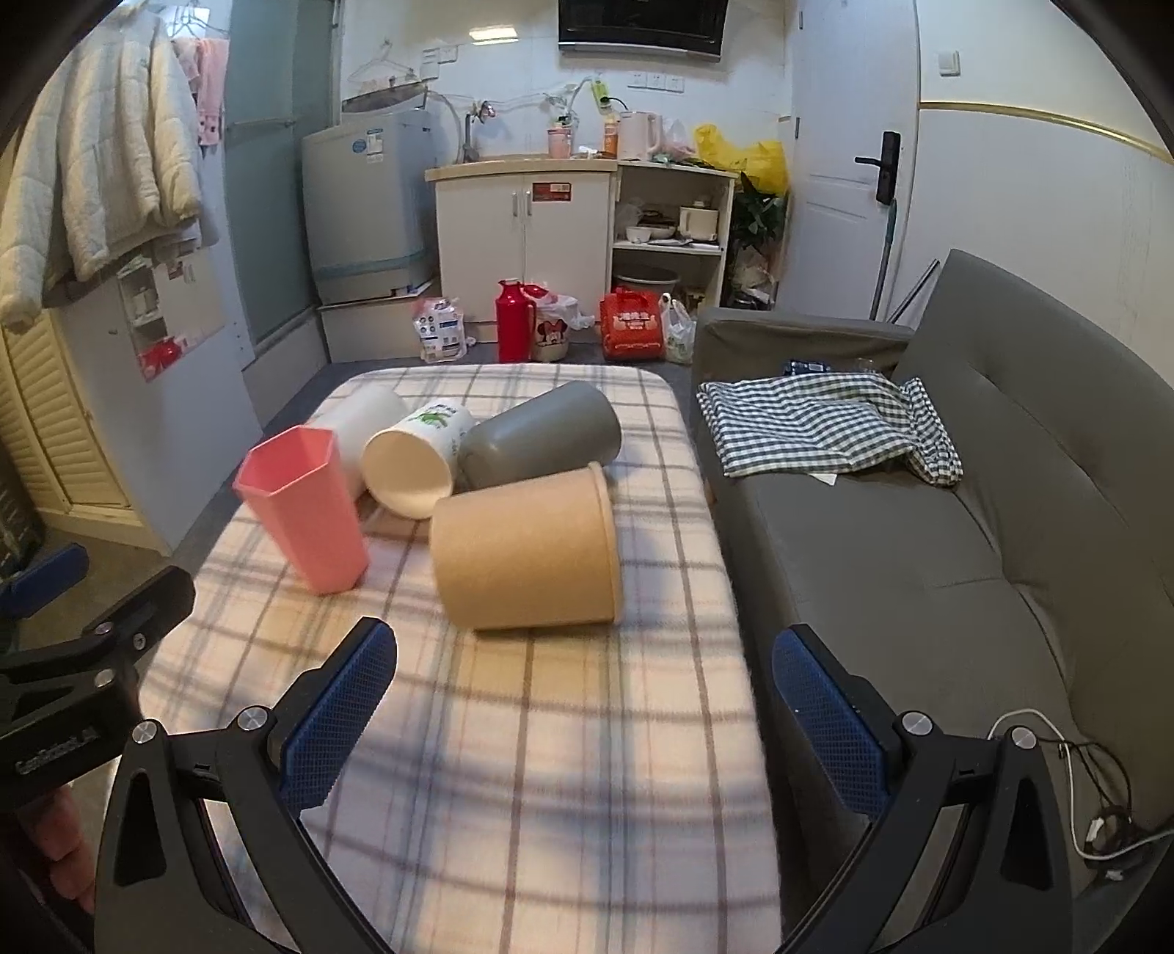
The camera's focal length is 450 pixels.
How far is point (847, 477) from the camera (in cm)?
69.9
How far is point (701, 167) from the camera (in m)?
1.445
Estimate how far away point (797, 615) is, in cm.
50.4
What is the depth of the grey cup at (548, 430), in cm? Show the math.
True span ≈ 11.4 cm
Endpoints: (458, 449), (617, 417)
Span in pixels = √((617 − 458)² + (449 − 417)²) = 162 px
Distance from the camera = focal length × true span ÷ span in pixels = 450 × 11.4 ÷ 162 = 31.7 cm
